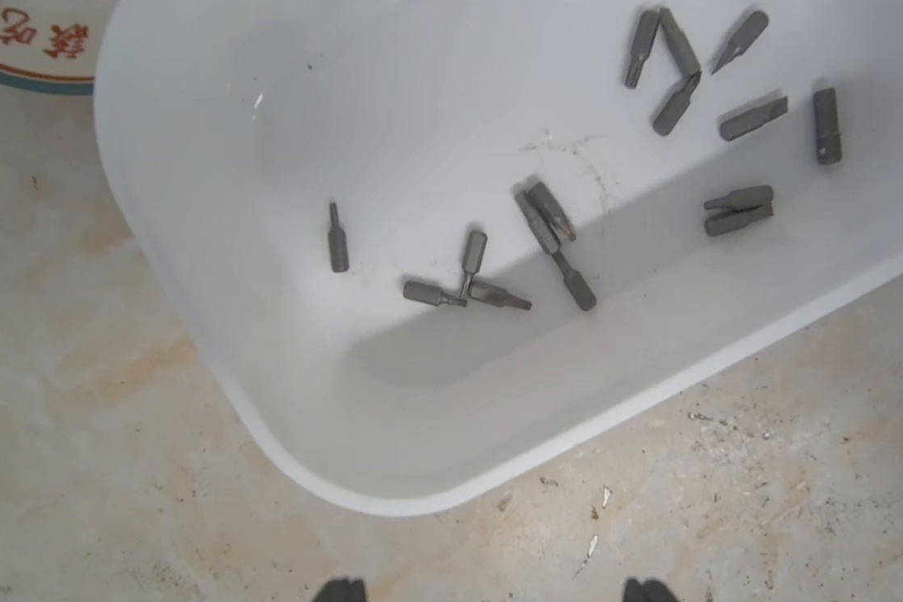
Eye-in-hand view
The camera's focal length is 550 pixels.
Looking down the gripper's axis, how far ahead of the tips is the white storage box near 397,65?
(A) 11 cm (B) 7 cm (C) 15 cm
C
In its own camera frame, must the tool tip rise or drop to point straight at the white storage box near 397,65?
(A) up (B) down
A
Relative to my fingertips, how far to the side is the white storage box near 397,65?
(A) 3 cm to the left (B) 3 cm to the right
A
